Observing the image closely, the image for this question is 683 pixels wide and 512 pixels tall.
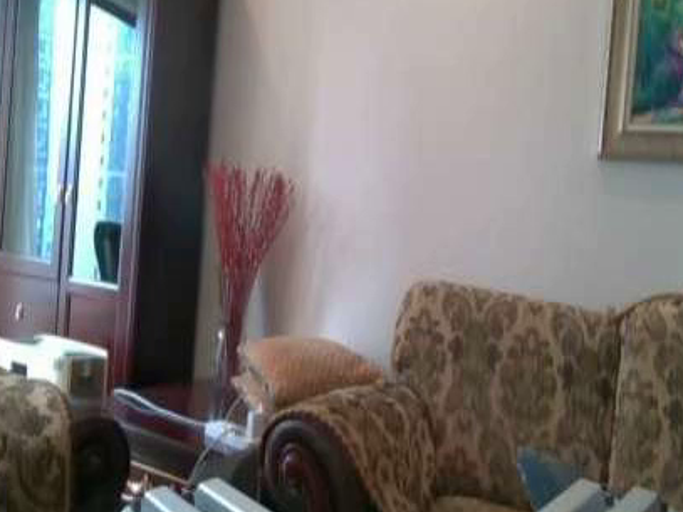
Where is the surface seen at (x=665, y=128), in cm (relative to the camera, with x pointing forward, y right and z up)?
(187.9, 114.2, 33.8)

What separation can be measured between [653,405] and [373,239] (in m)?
1.169

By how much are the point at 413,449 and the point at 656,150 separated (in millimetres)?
1164

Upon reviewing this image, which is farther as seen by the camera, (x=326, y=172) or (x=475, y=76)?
(x=326, y=172)

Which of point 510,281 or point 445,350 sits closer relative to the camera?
point 445,350

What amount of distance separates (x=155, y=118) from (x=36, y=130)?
29.80 inches

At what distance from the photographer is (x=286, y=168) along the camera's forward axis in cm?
254.6

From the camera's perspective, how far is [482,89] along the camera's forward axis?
217.6 centimetres

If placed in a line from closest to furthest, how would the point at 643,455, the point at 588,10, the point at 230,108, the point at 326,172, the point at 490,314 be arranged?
the point at 643,455 < the point at 490,314 < the point at 588,10 < the point at 326,172 < the point at 230,108

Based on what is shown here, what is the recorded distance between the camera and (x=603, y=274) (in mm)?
1946

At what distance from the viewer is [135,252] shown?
7.770ft

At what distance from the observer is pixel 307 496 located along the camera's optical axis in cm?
137.5

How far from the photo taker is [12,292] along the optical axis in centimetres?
270.6

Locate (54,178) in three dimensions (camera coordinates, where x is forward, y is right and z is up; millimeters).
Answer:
(2610, -1346, 271)

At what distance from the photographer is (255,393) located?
6.495ft

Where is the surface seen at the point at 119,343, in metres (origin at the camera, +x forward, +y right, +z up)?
(2.384, -0.959, -0.284)

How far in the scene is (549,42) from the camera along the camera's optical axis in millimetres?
2074

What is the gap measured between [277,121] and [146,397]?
1105mm

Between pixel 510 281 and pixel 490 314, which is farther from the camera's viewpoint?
pixel 510 281

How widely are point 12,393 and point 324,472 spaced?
722 millimetres

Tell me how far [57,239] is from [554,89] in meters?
2.220

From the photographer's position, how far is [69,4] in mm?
2624

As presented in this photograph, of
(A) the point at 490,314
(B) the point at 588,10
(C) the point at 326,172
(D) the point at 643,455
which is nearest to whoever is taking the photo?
(D) the point at 643,455
